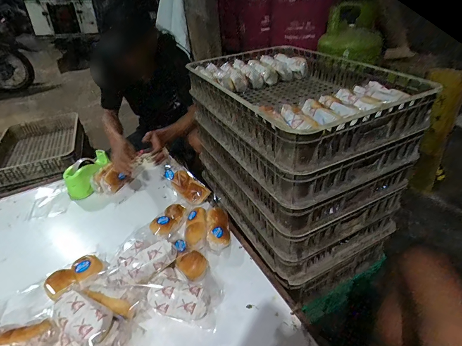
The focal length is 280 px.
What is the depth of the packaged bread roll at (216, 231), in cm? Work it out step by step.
Edge pixels: (218, 207), (218, 251)
Physical size ≈ 13.3 cm
Size in pixels = 251 - 207 = 44 px
Depth = focal length × physical size / size in pixels = 280 × 13.3 / 44 = 84.6 cm
